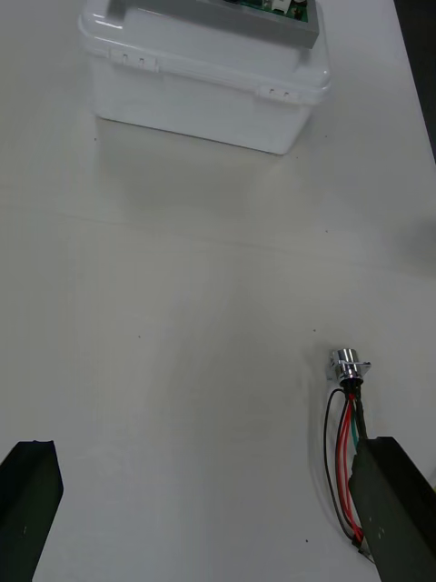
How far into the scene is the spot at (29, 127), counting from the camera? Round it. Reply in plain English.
It's roughly 39 cm from the lens.

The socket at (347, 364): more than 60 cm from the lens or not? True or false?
false

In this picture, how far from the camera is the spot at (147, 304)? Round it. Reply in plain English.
Estimated at 34 cm.

